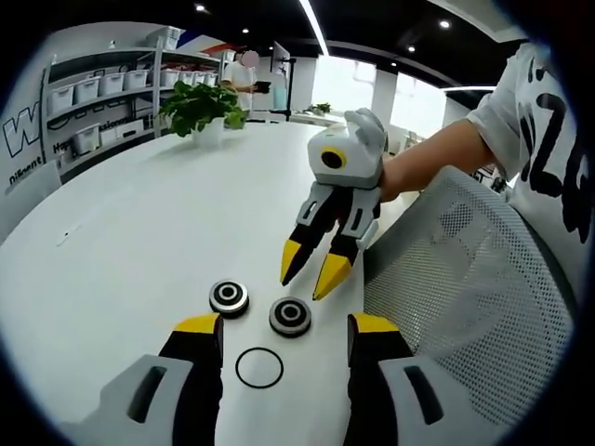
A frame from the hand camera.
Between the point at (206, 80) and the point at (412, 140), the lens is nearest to the point at (206, 80).
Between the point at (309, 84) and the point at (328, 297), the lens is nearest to the point at (328, 297).
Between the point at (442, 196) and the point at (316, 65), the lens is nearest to the point at (442, 196).
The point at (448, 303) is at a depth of 0.15 meters.
